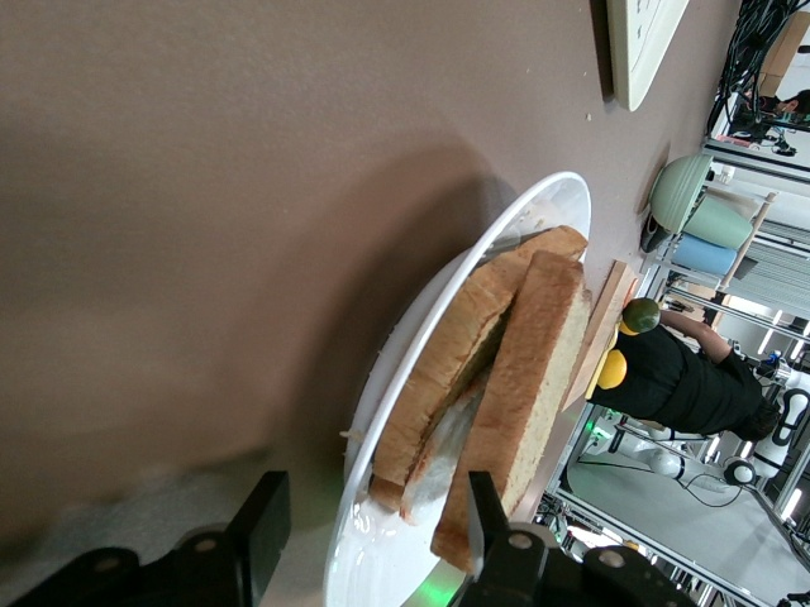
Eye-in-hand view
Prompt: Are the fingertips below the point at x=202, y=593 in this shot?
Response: No.

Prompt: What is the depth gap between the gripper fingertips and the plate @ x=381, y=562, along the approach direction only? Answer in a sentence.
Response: Moving straight along its axis, the tool tip reaches the level of the plate @ x=381, y=562 after 6.4 centimetres.

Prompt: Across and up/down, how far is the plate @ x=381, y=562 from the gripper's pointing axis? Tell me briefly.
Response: Move 0.3 centimetres left and 6.5 centimetres down.

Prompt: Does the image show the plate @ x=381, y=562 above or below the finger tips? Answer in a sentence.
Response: In the image, the plate @ x=381, y=562 is below the finger tips.

